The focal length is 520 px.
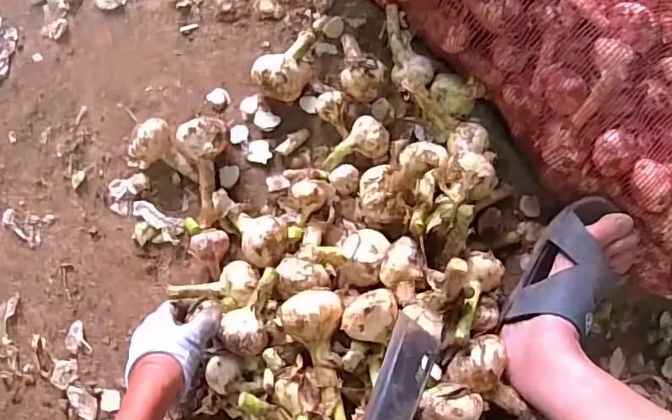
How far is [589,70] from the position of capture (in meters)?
0.500

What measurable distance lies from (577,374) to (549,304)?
0.096 m

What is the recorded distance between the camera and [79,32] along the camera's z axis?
2.343 ft

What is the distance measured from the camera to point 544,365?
479 millimetres

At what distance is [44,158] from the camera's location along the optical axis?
0.674 m

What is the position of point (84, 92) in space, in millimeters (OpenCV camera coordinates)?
(-362, -185, 688)

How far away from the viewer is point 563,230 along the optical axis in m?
0.557

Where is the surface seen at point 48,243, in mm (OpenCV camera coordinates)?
(-399, 36, 646)

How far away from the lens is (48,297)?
63.1 cm

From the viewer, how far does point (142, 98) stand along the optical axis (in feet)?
2.250

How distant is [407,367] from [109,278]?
45.2 centimetres

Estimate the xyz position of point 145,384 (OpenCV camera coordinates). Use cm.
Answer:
(-18.0, 16.2, 44.7)

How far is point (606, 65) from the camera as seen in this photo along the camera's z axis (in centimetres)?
48.8

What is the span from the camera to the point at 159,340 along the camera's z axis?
50.6cm

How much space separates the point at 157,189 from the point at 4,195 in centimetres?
26.2
